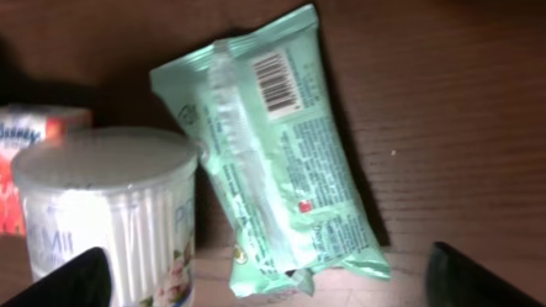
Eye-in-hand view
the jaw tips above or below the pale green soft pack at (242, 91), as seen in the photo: below
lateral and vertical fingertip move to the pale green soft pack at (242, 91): 0.9 cm to the left / 1.3 cm up
